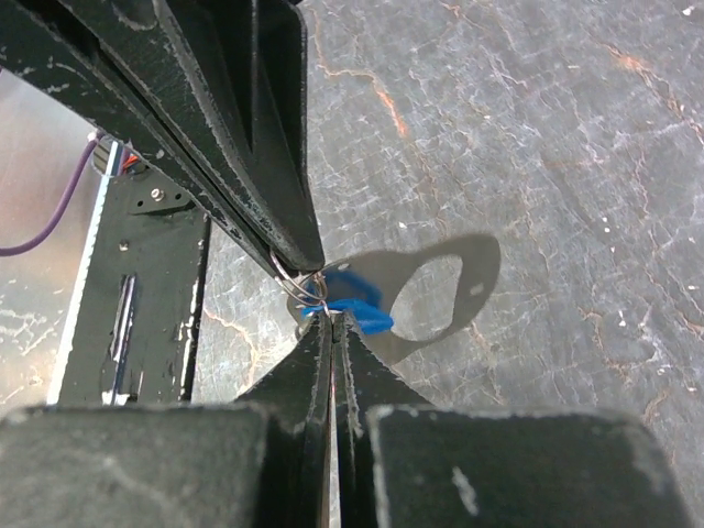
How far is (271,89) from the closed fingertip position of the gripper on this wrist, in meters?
0.073

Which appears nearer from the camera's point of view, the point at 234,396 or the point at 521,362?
the point at 521,362

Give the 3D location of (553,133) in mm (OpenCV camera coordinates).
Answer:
(143, -92, 340)

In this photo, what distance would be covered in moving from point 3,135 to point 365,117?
1.457 ft

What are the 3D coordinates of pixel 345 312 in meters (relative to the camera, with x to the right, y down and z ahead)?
(-0.002, 0.015, 0.141)

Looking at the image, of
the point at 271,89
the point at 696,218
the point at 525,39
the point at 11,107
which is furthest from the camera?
the point at 11,107

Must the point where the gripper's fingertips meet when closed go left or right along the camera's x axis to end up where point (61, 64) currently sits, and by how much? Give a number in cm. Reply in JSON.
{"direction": "left", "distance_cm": 5.7}

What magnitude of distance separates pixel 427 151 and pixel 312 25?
0.648 ft

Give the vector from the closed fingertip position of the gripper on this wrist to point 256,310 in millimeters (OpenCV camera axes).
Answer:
(-65, 18, 204)

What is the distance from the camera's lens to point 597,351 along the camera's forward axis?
27.7cm

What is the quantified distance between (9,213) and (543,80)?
522 millimetres

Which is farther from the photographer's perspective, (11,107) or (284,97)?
(11,107)

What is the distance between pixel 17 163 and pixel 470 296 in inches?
20.04

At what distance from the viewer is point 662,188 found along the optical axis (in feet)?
0.995

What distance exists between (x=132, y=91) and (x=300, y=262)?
0.198ft

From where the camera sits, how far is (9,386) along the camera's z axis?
39.0 cm

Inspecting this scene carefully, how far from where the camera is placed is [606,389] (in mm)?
268

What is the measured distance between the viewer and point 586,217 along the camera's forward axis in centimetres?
31.0

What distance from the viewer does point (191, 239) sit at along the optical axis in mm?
397

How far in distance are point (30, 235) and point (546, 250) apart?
0.468 m

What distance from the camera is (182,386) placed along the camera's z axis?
1.135 ft

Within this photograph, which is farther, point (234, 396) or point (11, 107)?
point (11, 107)

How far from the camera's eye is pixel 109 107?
0.355 feet

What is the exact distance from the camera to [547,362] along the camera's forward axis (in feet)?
0.927

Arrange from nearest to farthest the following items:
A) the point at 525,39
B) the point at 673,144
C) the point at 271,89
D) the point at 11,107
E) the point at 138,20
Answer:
the point at 138,20 → the point at 271,89 → the point at 673,144 → the point at 525,39 → the point at 11,107

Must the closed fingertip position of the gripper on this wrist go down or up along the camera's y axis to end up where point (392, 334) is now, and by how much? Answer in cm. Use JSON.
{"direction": "down", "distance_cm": 3.0}

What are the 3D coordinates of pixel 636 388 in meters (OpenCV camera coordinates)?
(0.157, 0.069, 0.264)
